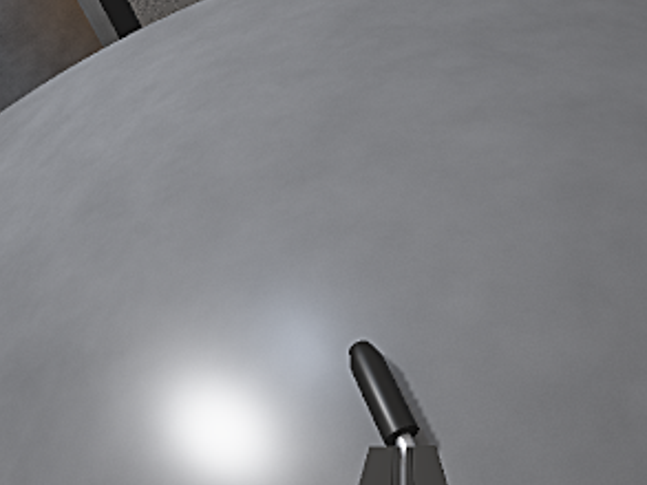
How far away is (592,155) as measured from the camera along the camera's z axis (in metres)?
0.22

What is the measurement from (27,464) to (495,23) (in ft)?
1.23

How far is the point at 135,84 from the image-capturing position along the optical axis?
1.411 feet

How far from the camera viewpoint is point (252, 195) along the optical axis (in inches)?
10.59

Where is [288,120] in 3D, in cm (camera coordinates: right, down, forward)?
(-2.2, -7.3, 30.8)

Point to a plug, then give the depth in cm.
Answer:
(383, 397), 16.0 cm

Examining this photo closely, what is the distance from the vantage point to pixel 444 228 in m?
0.22

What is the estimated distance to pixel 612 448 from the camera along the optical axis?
0.447 feet

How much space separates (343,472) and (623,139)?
0.655 feet

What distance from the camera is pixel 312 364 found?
19.1cm

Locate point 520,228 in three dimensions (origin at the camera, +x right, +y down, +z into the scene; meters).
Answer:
(0.079, -0.008, 0.205)

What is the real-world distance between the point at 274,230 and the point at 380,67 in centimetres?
14.2

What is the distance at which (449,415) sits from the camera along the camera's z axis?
0.530 ft

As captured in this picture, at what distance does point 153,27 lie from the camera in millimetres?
534

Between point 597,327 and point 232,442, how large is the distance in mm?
138
